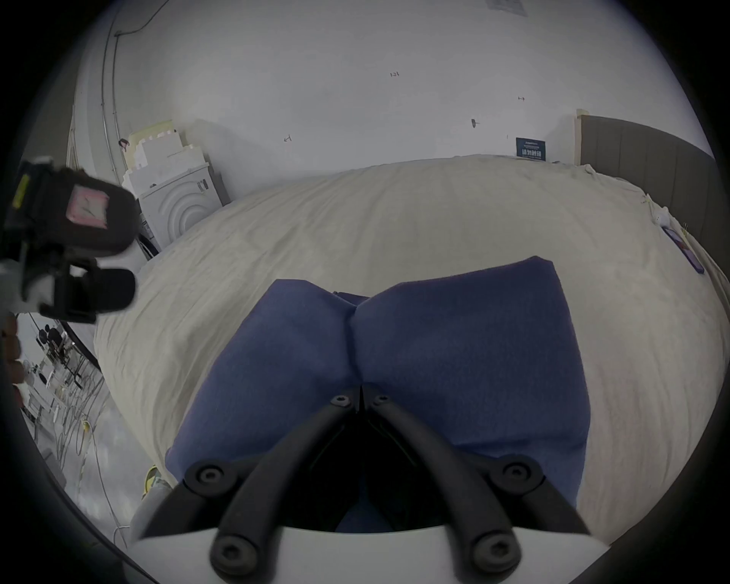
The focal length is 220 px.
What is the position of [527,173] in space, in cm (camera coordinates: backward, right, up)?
(-44.8, 47.3, 34.8)

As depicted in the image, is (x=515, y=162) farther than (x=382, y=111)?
No

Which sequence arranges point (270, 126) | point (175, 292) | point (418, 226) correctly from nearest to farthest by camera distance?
point (418, 226) → point (175, 292) → point (270, 126)

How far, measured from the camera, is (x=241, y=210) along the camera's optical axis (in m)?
0.700

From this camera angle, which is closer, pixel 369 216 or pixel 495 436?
pixel 495 436

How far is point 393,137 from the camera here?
2.889 ft

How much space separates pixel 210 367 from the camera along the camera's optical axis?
0.531 ft

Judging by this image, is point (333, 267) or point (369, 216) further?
point (369, 216)

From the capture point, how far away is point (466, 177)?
0.452 meters

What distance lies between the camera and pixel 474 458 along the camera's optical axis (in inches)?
2.07

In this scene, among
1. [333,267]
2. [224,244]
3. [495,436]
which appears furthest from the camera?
[224,244]

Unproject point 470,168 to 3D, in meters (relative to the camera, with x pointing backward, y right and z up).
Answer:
(-0.532, 0.315, 0.373)

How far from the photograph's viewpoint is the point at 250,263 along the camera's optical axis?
0.994 feet

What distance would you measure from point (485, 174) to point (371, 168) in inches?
19.94

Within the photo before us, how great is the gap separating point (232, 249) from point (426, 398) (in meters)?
0.433

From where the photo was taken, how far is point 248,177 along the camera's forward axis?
1.167 m

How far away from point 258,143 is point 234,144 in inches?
8.15

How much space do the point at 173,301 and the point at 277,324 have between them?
12.38 inches

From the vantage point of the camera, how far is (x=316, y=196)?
527 mm

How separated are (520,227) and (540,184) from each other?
29.5 centimetres

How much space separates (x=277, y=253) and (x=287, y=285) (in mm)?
174

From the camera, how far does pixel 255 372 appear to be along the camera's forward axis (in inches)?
4.38

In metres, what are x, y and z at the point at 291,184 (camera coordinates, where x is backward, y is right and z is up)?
(-0.944, -0.362, 0.531)
